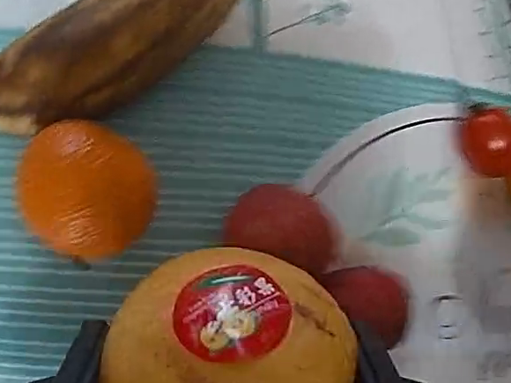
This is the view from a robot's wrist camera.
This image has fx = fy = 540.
Suppose a person claims the sticker at x=230, y=314 is farther from the lens than the orange at x=83, y=179. Is that person wrong or right? Answer: wrong
If the photo were read like a map with north at the top, which of the sticker at x=230, y=314 or the orange at x=83, y=179 would be further north? Answer: the orange
Would the claim 'the sticker at x=230, y=314 sits to the left of the brown banana at x=122, y=36 from the camera's view' be a mistake? Answer: yes
On a slide of this picture viewed from its printed side, which way from the orange at x=83, y=179 is the sticker at x=230, y=314, right or left? Answer: right
When grasped by the same hand, would the orange at x=83, y=179 stick out further from the fingers than the sticker at x=230, y=314? Answer: yes
Under the convention that brightness falls off with distance from the lens in a depth image, which object shows up more brightly, the orange at x=83, y=179 or the sticker at x=230, y=314? Answer: the sticker
